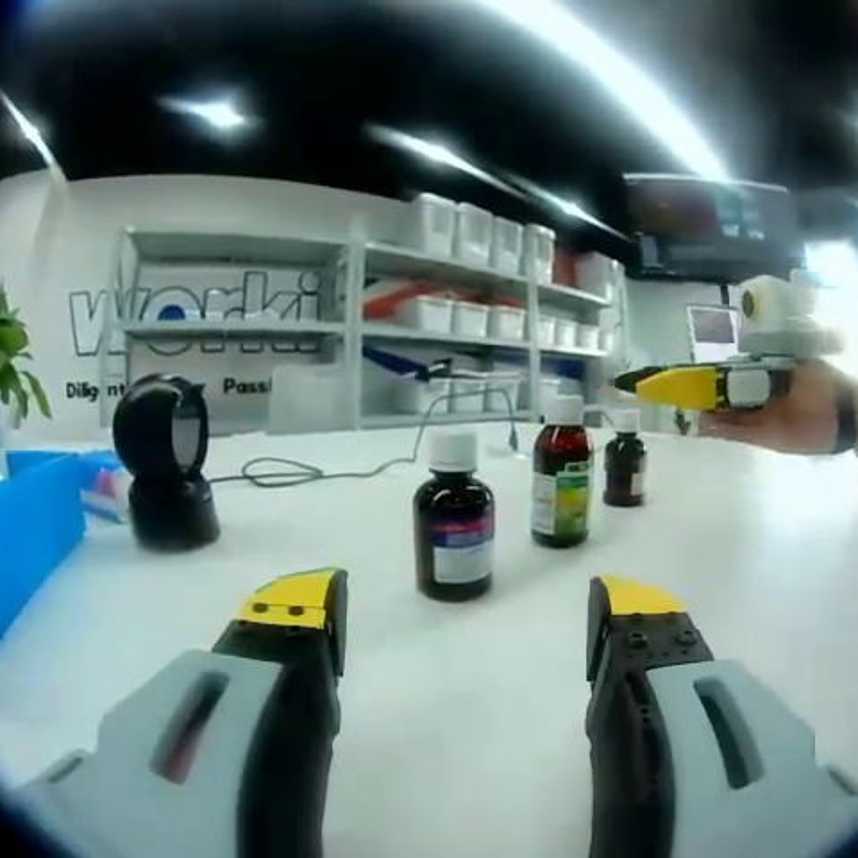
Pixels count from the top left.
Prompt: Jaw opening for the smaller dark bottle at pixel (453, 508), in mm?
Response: Roughly 47 millimeters.

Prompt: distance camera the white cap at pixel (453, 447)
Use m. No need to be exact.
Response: Roughly 0.23 meters.

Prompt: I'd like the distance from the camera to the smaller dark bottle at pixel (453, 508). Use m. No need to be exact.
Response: Roughly 0.22 meters.

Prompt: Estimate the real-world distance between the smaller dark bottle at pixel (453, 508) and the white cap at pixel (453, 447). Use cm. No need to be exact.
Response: Roughly 4 centimeters.

